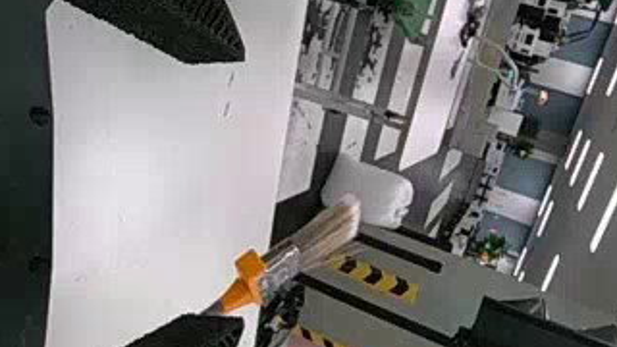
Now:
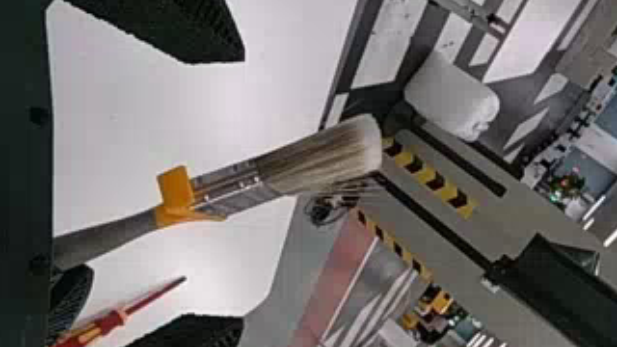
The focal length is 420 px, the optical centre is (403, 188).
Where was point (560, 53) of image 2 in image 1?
[449, 131]
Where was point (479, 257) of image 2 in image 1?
[437, 336]
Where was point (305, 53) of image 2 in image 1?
[250, 176]
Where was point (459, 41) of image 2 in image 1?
[361, 139]
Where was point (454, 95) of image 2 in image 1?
[369, 189]
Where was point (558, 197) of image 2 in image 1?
[486, 260]
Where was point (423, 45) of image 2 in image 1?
[329, 150]
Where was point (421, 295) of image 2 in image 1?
out of view
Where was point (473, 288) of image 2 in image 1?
out of view
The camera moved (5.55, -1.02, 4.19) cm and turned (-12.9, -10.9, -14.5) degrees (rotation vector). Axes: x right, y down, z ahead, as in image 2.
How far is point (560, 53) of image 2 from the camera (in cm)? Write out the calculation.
In image 1: (449, 131)
Lens distortion: small
Without the rotation = (449, 131) rotated by (12.9, 10.9, 14.5) degrees = (564, 52)
Shift in x = 564 - 560 = 4 px, too small to triangulate
Depth by eye ≈ 577.6 cm
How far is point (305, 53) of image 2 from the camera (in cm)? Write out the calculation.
In image 1: (250, 176)
Lens distortion: small
Without the rotation = (250, 176) rotated by (12.9, 10.9, 14.5) degrees = (350, 54)
Shift in x = 350 - 305 = 45 px
Pixels from centre = 350 - 403 = -53 px
Depth = (focal length * move right - pixels from centre * move ahead) / shift = (420 * 5.55 - (-53) * 4.19) / 45 = (2331 - (-222.07)) / 45 = 2553.07 / 45 = 56.7 cm
